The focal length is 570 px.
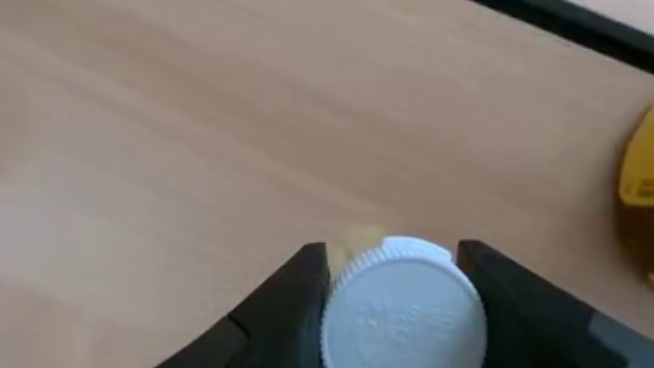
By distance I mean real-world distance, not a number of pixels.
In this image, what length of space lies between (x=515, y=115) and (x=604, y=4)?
0.138ft

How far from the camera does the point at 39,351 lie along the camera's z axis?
0.16m

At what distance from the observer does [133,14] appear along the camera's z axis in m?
0.16

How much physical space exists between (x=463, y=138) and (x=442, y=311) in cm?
8.1

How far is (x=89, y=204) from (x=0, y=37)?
0.05 m

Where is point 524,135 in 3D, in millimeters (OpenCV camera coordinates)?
(56, -14, 159)

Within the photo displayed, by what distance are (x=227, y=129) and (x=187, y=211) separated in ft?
0.08

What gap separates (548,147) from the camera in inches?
6.27

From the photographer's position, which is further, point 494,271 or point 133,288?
point 133,288

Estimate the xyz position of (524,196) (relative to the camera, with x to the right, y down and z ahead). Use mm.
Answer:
(56, 3, 159)

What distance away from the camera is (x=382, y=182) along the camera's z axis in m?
0.16

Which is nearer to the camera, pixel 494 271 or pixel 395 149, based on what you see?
pixel 494 271

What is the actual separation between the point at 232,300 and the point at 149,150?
1.90 inches

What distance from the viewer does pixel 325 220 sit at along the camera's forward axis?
0.523 ft

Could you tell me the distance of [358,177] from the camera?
160 mm

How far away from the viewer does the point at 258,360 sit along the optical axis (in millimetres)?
63

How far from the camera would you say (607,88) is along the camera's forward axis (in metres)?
0.16

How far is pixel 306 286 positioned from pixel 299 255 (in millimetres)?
17

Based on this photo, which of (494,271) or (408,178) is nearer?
(494,271)

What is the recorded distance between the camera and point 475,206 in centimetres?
15.9

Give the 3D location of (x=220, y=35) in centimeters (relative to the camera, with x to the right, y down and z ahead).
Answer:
(-3.0, -4.3, 16.2)
